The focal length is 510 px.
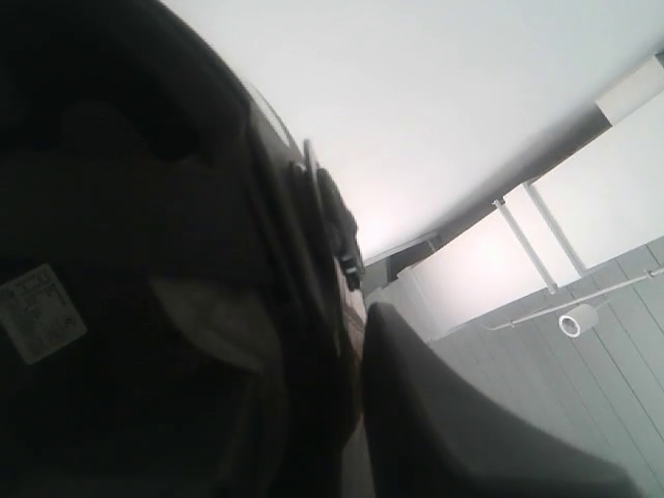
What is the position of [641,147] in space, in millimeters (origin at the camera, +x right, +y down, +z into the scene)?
(1149, -285, 1901)

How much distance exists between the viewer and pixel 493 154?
7.021ft

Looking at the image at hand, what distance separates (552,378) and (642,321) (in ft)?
3.279

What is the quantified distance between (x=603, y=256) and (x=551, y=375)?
163.6cm

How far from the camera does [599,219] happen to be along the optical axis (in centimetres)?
215.0

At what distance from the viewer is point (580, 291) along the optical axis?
2971 mm

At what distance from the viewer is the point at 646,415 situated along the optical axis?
283.8 centimetres

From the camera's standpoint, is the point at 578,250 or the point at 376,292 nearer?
the point at 578,250

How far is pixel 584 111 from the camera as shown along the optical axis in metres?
2.139

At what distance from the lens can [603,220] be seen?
2.129m

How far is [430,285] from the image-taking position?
3.300 m

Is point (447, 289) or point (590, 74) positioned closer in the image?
point (590, 74)

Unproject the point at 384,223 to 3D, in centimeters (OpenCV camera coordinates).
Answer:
(26.5, -0.9, 246.6)

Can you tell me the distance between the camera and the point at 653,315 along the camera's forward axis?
260.9 cm

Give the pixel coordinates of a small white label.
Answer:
(40, 312)

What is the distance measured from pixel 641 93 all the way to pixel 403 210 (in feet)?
3.373

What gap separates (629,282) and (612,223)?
2.339ft

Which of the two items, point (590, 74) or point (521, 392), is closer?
point (590, 74)
